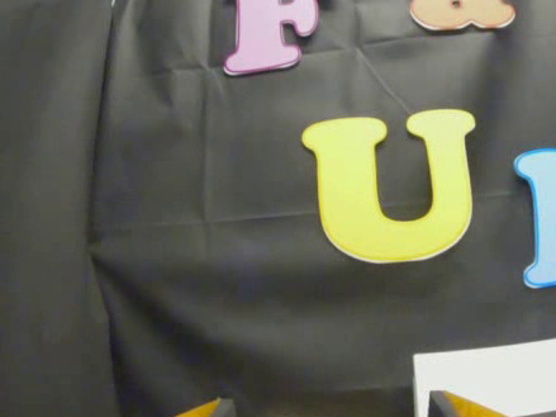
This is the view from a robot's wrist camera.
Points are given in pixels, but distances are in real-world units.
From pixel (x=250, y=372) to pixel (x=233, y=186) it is 43.3 cm.
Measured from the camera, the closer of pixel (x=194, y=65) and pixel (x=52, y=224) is pixel (x=52, y=224).
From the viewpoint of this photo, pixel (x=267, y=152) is 83.1 cm away.
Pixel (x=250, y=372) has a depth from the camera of 76.5 cm.
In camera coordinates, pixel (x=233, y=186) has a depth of 83.0 cm.
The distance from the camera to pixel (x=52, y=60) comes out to 78.7 cm.
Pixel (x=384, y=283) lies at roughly 73.5 cm from the camera.
